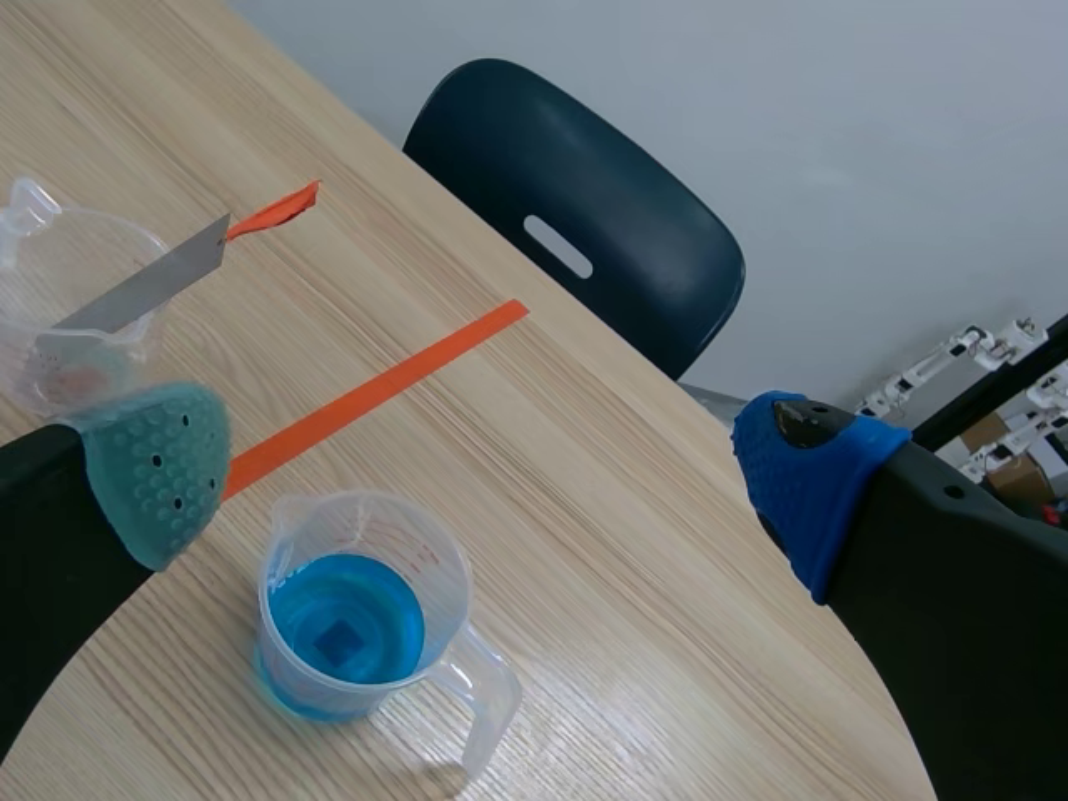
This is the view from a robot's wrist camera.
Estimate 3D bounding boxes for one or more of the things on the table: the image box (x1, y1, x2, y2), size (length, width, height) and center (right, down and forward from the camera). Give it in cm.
- clear plastic measuring cup: [257, 491, 521, 778]; [17.8, 9.6, 8.6]; [-7.8, 11.0, 32.1] cm

